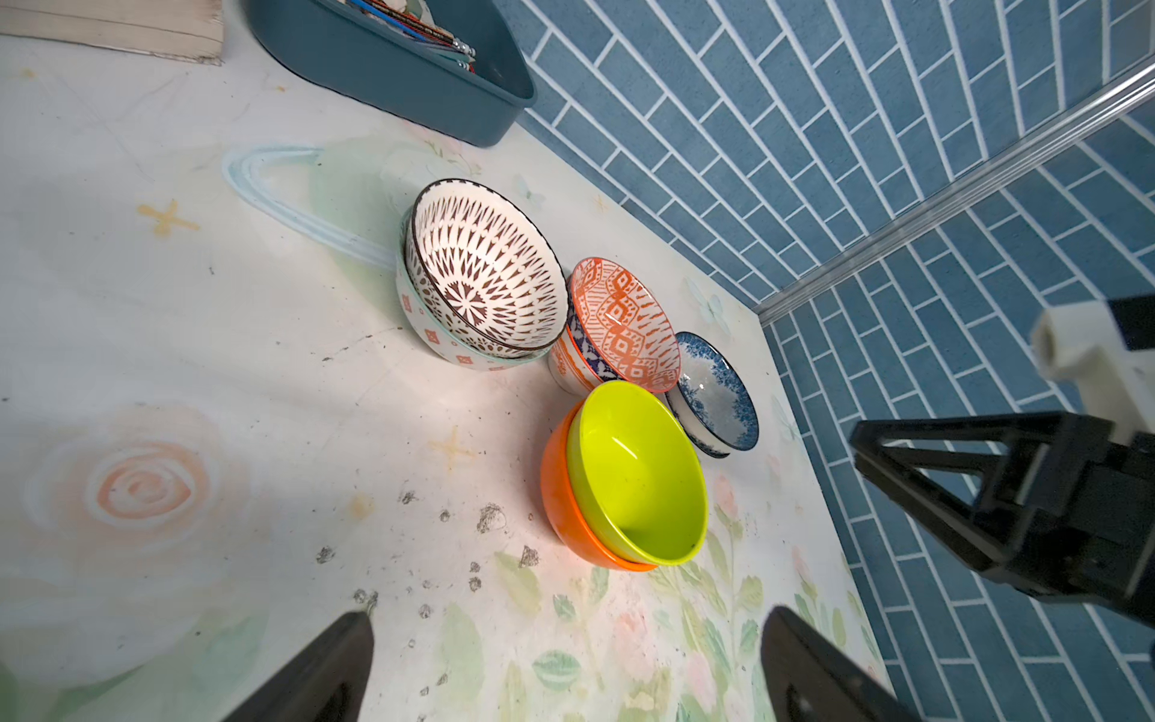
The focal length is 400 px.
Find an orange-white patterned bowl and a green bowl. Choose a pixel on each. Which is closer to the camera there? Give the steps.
Orange-white patterned bowl: at (619, 324), depth ≈ 37.6 cm
Green bowl: at (635, 470), depth ≈ 30.1 cm
Compare the depths: 30.1 < 37.6
Closer to the camera: green bowl
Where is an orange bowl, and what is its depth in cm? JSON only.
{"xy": [563, 512], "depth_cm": 24.1}
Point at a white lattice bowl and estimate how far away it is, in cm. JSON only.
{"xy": [483, 266], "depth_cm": 30.0}
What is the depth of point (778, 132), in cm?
57.4
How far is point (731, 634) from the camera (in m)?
0.37
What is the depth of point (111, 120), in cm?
21.1
